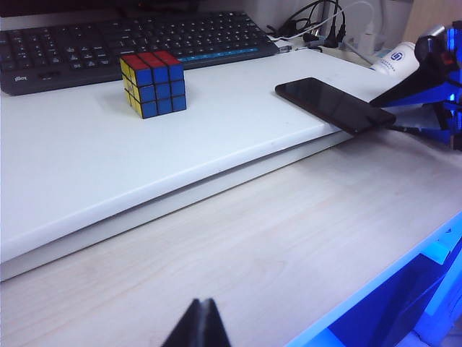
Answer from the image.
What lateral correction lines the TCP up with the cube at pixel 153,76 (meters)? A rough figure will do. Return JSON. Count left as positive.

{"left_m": 0.08}

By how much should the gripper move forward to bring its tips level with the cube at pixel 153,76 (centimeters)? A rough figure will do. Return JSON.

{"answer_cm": 29}

